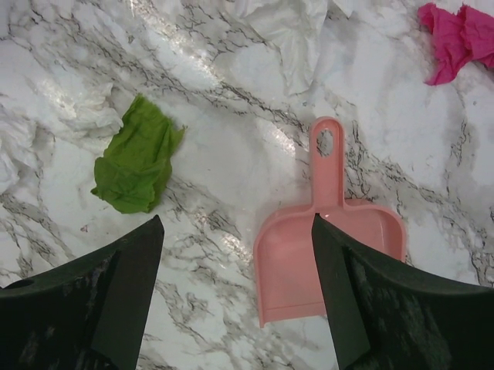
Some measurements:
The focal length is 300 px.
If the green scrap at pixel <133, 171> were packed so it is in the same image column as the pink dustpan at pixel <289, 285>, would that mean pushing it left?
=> no
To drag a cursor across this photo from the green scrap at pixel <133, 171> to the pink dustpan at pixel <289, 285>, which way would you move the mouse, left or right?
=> right
